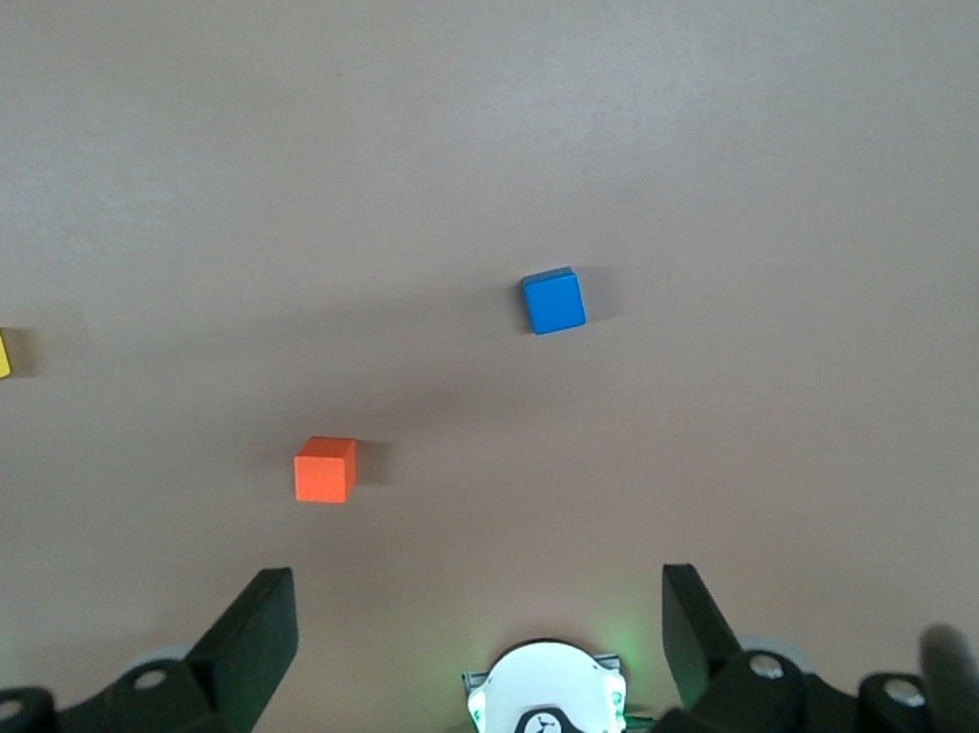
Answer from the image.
The side-to-side move that centers the gripper on the blue block at <550, 290> is four centimetres to the right.
The approach depth from the fingertips to the blue block at <550, 290> is about forty-two centimetres.
